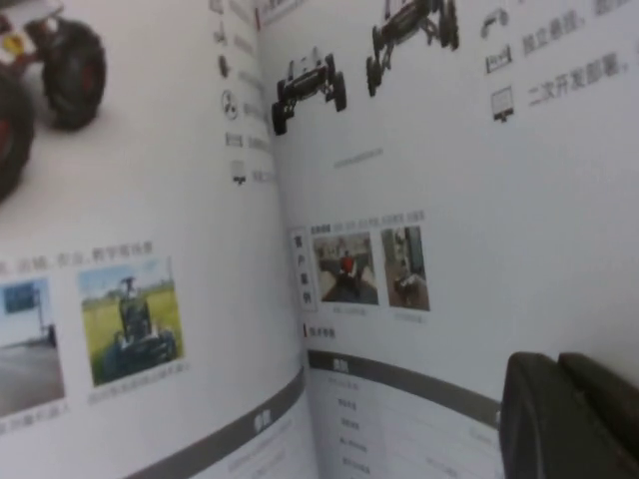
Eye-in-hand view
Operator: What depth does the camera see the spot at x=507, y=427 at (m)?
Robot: Around 0.111 m.
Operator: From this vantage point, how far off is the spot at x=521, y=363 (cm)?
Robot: I'd estimate 10.6 cm.
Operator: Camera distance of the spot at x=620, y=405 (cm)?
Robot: That's 9.0 cm.
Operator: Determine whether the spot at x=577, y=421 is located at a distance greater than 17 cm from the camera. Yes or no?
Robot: No.
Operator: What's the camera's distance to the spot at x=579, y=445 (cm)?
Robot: I'd say 7.9 cm.
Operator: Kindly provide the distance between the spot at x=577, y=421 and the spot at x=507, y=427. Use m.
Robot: About 0.028 m, straight-line.
